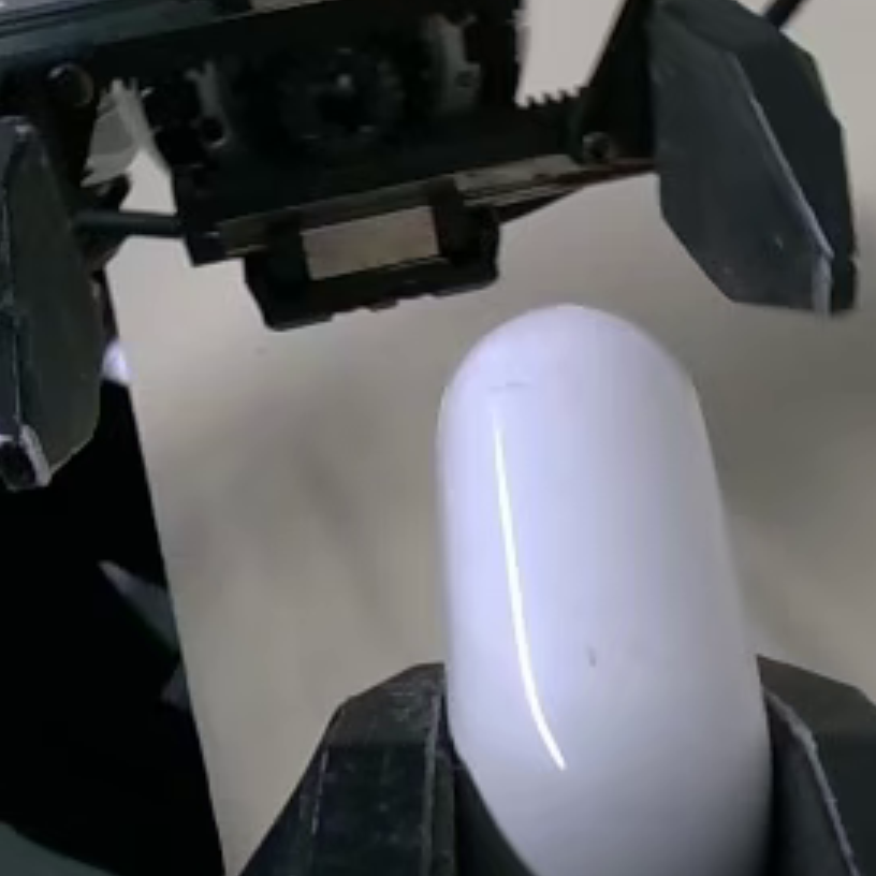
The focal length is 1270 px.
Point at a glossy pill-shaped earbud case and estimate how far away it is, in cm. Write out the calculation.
Location: (597, 668)
Edges: (448, 700), (755, 661)
Size in the image = sqrt((755 - 448)^2 + (700 - 661)^2) = 309 px
Actual size ≈ 1.9 cm
Depth = focal length * actual size / size in the image = 1270 * 1.9 / 309 = 7.8 cm
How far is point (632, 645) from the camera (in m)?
0.076
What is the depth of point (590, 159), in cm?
18.5
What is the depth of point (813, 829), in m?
0.071
